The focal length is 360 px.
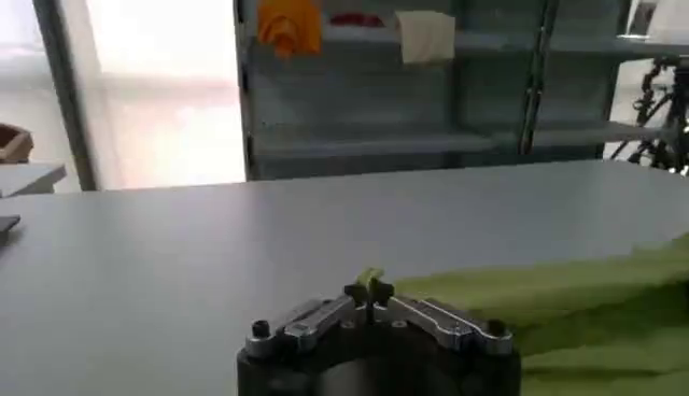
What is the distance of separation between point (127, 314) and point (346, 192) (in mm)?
355

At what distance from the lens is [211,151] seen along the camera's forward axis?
161.7 cm

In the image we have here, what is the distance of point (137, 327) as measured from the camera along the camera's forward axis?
0.872 feet

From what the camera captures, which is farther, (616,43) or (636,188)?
(616,43)

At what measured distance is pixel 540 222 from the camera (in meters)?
0.468

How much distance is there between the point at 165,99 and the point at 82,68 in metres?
0.324

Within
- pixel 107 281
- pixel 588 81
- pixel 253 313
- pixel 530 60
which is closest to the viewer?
pixel 253 313

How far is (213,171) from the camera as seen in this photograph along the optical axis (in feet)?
5.401

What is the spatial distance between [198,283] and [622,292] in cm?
36.2

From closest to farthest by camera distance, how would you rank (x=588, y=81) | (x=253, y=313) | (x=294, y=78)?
(x=253, y=313) → (x=294, y=78) → (x=588, y=81)

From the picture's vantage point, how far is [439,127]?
60.72 inches

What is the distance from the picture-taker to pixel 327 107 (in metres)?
1.502

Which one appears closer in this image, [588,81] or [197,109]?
[197,109]

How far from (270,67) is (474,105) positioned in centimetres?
88.2

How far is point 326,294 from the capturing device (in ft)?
1.021

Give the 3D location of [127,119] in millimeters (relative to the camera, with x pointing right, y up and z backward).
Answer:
(-940, 355, -1519)

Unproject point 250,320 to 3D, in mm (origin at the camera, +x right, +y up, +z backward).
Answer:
(-75, -92, -278)

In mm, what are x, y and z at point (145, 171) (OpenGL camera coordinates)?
(-907, 140, -1604)

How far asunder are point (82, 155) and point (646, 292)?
1.864 meters

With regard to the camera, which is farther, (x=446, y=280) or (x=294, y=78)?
(x=294, y=78)

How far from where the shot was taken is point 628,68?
1.916 meters

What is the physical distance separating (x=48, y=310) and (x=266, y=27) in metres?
0.932

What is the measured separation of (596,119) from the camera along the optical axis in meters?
1.943
